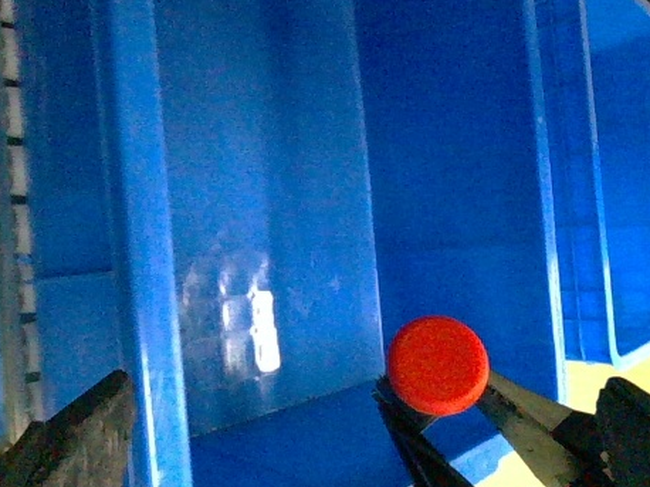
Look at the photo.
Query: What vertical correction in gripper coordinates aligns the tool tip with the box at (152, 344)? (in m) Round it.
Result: down by 0.05
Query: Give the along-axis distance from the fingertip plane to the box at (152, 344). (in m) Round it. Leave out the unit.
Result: 0.08
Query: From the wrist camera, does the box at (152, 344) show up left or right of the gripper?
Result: left
